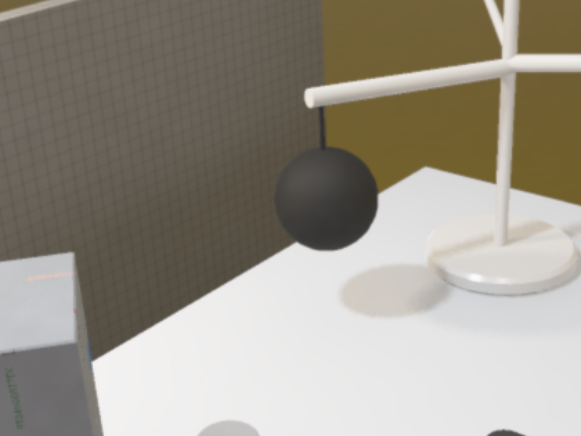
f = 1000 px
**Give the depth of the ball at (327, 198) relative to the camera.
(1) 0.995m
(2) 1.630m
(3) 2.670m
(4) 0.607m**
(4)

**Give the depth of the spot at (440, 339) relative to the camera.
(1) 0.644m
(2) 0.446m
(3) 0.308m
(4) 0.932m**
(1)

**Give the depth of the spot at (415, 164) relative to the camera.
(1) 0.806m
(2) 4.522m
(3) 1.432m
(4) 2.544m**
(4)

**Give the depth of the spot at (208, 177) relative to the camera.
(1) 1.476m
(2) 0.863m**
(2)

**Give the depth of the spot at (7, 307) relative to the camera.
(1) 0.366m
(2) 0.250m**
(1)

**Give the depth of the spot at (386, 169) relative to the camera.
(1) 1.518m
(2) 2.521m**
(2)

